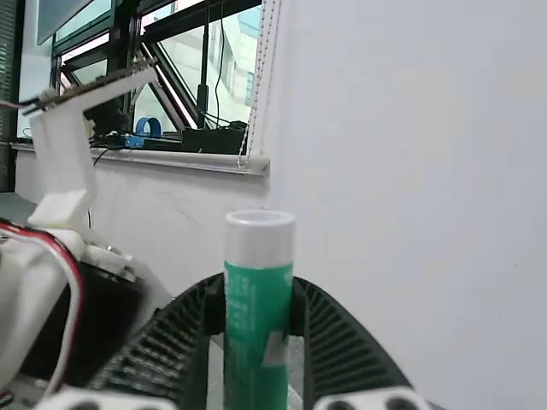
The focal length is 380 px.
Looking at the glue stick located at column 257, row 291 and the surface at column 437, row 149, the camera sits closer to the glue stick located at column 257, row 291.
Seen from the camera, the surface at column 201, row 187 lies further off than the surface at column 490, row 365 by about 42cm.
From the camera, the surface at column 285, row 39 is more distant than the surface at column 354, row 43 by 10cm.
